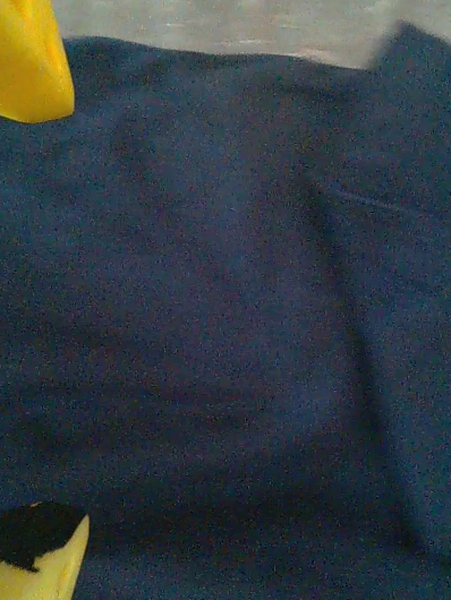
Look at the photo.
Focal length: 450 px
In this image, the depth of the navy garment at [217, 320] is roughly 6.3 in.
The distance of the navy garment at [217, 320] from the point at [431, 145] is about 4.0 in.
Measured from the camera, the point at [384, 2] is 6.8 in away.
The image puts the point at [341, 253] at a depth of 6.3 in.
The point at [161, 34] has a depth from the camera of 7.0 in.
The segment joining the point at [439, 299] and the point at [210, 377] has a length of 3.4 in.
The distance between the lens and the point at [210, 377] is 6.3 in.
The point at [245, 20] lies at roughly 6.9 in from the camera.
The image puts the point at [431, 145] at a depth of 6.4 in.
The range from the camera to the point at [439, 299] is 6.1 in.
